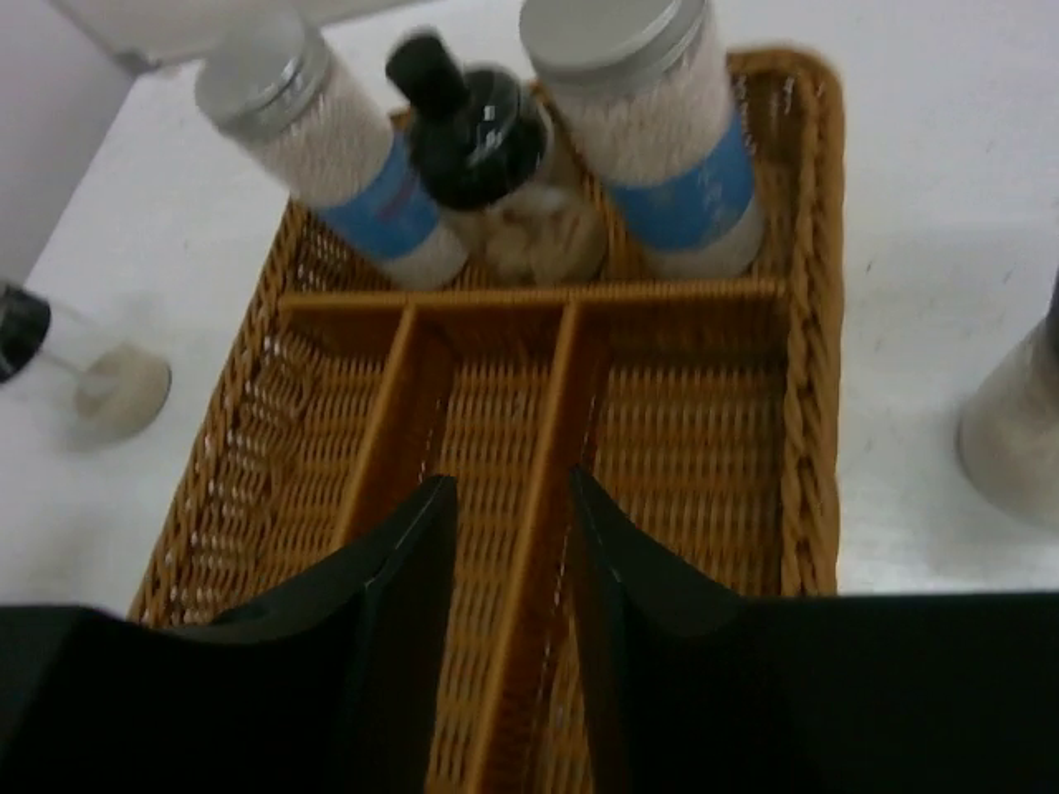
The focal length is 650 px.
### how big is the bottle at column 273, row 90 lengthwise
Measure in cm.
roughly 15.1 centimetres

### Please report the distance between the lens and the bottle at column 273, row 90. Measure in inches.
roughly 9.9 inches

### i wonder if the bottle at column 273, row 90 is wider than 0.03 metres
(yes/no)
yes

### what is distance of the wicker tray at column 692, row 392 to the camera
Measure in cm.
roughly 29.6 centimetres

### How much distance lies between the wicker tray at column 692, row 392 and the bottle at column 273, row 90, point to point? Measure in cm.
roughly 21.4 centimetres

